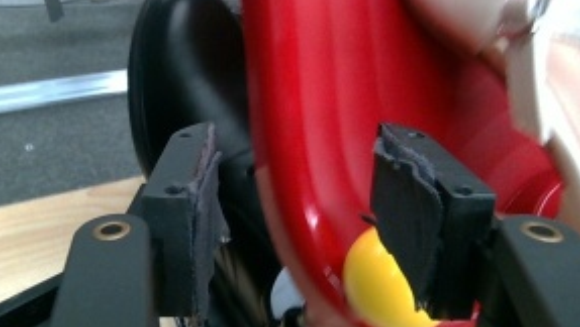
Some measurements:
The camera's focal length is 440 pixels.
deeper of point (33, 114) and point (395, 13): Point (33, 114).
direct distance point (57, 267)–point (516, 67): 0.423 metres.
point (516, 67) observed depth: 0.132 metres.
